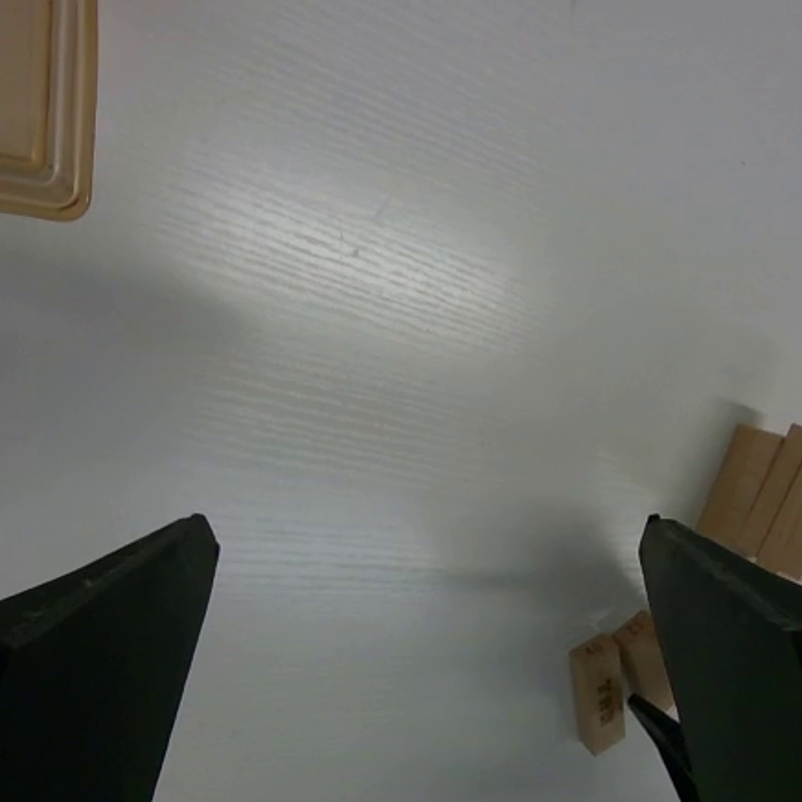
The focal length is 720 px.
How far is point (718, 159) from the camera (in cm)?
33.8
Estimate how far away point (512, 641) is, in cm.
37.7
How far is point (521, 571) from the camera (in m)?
0.363
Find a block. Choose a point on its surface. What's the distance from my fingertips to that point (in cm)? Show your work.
Where the fingertips would meet: pixel (423, 532), depth ≈ 14.9 cm
Block: pixel (593, 661), depth ≈ 39.8 cm
Ahead = object depth − fingertip depth = 39.8 − 14.9 = 24.9 cm
Right of the fingertips ≈ 8.3 cm
Down from the fingertips ≈ 10.2 cm
Total distance = √(ahead² + right² + down²) = √(24.9² + 8.3² + 10.2²) = 28.2 cm
